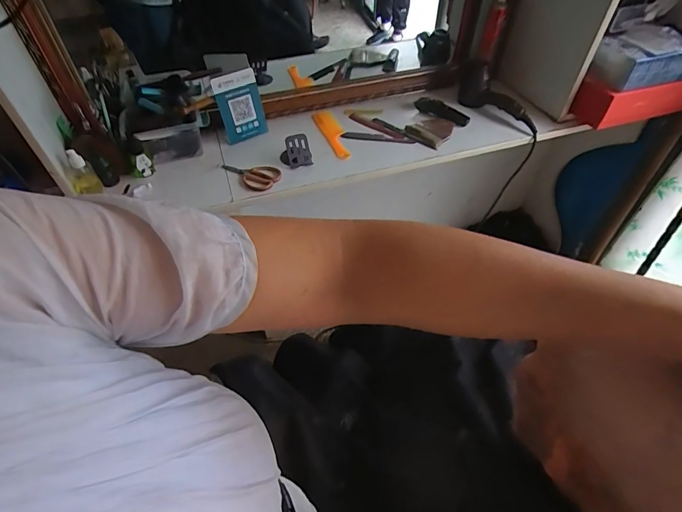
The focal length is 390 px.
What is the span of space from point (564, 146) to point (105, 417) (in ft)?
5.585

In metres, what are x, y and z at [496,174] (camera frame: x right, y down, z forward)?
(0.457, -0.239, 1.166)

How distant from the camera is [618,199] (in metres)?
1.405

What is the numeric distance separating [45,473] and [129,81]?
47.50 inches

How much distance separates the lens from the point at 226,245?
0.210m

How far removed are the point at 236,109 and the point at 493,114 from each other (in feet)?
2.347

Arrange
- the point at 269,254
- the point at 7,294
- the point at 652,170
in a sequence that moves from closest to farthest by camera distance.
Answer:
the point at 7,294
the point at 269,254
the point at 652,170

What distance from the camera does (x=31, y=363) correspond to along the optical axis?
15.8 cm

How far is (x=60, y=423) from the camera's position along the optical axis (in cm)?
16.2

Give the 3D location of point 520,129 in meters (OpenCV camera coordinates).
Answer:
(0.491, -0.347, 1.090)

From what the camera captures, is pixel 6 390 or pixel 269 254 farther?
pixel 269 254

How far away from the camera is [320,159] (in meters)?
1.021

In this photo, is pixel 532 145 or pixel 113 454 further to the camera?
pixel 532 145

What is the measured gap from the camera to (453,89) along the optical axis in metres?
1.184

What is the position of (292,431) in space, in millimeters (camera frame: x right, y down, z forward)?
(-78, 282, 633)

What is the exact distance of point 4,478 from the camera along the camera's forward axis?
0.140 meters

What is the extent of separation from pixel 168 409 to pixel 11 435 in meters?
0.074

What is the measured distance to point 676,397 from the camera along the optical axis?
0.255 metres

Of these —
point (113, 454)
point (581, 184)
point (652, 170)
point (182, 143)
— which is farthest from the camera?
point (581, 184)

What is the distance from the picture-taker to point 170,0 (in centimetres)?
155.4

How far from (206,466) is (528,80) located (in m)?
1.286

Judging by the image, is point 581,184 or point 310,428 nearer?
point 310,428

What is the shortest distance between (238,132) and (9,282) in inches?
38.01
